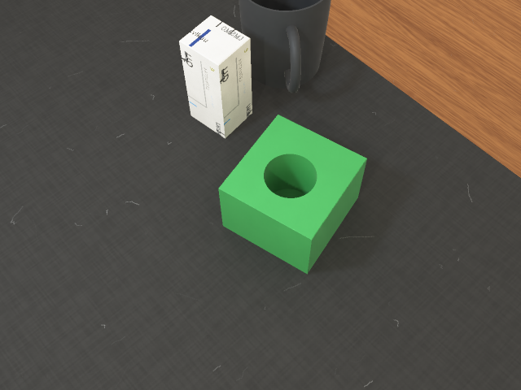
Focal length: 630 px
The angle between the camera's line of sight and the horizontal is 58 deg.
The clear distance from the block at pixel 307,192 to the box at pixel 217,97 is 5.2 cm.
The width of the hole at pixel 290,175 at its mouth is 4.4 cm.
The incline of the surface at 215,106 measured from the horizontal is 90 deg.
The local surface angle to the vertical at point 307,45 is 3 deg.
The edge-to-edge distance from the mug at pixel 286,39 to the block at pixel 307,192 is 4.6 cm.
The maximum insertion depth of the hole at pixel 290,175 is 5.5 cm.
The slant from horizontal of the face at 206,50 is 1 deg.
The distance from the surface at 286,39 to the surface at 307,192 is 14.5 cm.
